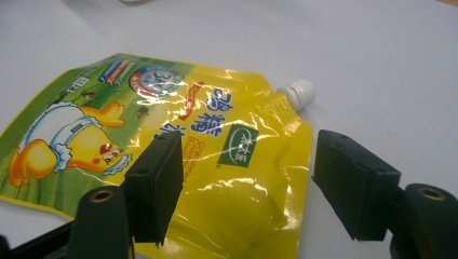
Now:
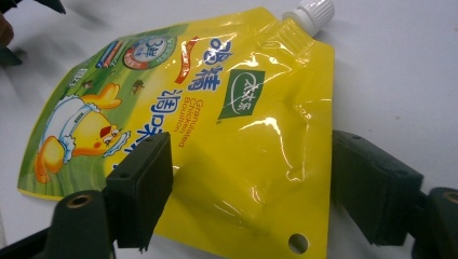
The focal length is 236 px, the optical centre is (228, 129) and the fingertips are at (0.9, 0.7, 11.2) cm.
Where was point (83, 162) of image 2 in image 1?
[79, 175]
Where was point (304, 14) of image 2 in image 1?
[295, 95]
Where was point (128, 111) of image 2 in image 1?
[130, 134]
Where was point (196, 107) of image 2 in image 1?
[198, 147]
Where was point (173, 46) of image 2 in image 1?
[180, 84]
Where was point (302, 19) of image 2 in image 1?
[293, 98]
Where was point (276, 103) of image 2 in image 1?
[267, 162]
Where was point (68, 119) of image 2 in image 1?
[63, 126]
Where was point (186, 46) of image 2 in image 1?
[192, 88]
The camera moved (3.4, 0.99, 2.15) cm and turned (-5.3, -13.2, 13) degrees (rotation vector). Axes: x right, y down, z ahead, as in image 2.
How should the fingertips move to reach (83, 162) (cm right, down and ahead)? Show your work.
In image 1: (79, 175)
Lens distortion: small
With the camera's turn undone = (79, 175) rotated by (5.3, 13.2, -13) degrees = (158, 172)
Shift in x = 158 - 83 = 75 px
Pixels from centre = 158 - 228 = -70 px
Depth = (focal length * move right - pixels from centre * move ahead) / shift = (236 * 3.4 - (-70) * 2.15) / 75 = (802.4 - (-150.5)) / 75 = 952.9 / 75 = 12.7 cm
Right of the camera = (x - centre x) * depth / focal length = (83 - 228) * 12.7 / 236 = -7.8 cm
Down from the camera = (y - centre y) * depth / focal length = (162 - 129) * 12.7 / 236 = 1.8 cm
Offset = (right, down, depth) - fingertips = (-7.8, 1.8, 12.7) - (0.9, 0.7, 11.2) = (-8.7, 1.1, 1.5) cm
Would the fingertips close on that exact spot? no
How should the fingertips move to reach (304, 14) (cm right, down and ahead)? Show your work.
In image 1: (295, 95)
Lens distortion: small
With the camera's turn undone = (295, 95) rotated by (5.3, 13.2, -13) degrees = (347, 45)
Shift in x = 347 - 304 = 43 px
Pixels from centre = 347 - 228 = 119 px
Depth = (focal length * move right - pixels from centre * move ahead) / shift = (236 * 3.4 - 119 * 2.15) / 43 = (802.4 - 255.85) / 43 = 546.55 / 43 = 12.7 cm
Right of the camera = (x - centre x) * depth / focal length = (304 - 228) * 12.7 / 236 = 4.1 cm
Down from the camera = (y - centre y) * depth / focal length = (14 - 129) * 12.7 / 236 = -6.2 cm
Offset = (right, down, depth) - fingertips = (4.1, -6.2, 12.7) - (0.9, 0.7, 11.2) = (3.2, -6.9, 1.5) cm
Would the fingertips close on that exact spot? no
